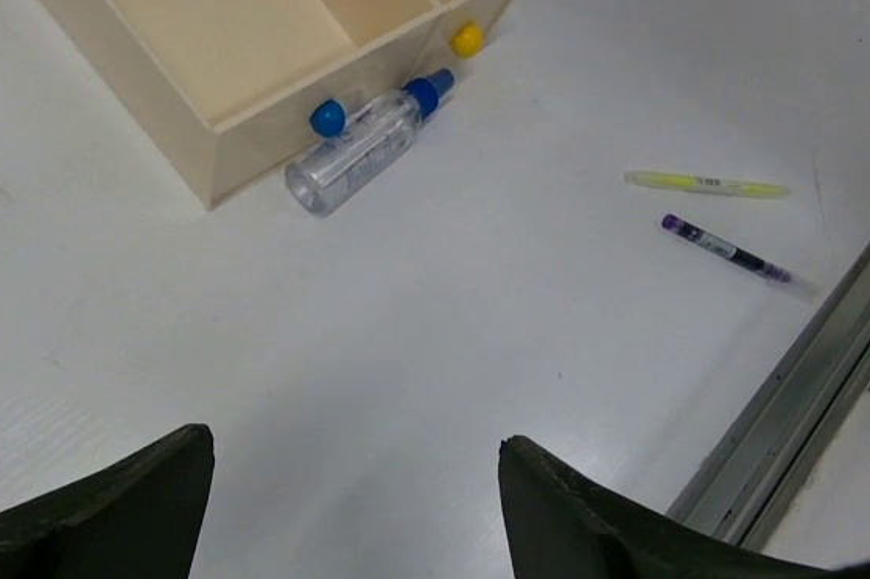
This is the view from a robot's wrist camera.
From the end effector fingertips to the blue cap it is 0.281 metres.
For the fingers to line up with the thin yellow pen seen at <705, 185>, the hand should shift 0.245 metres to the right.
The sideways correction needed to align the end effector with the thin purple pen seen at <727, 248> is 0.256 metres to the right.
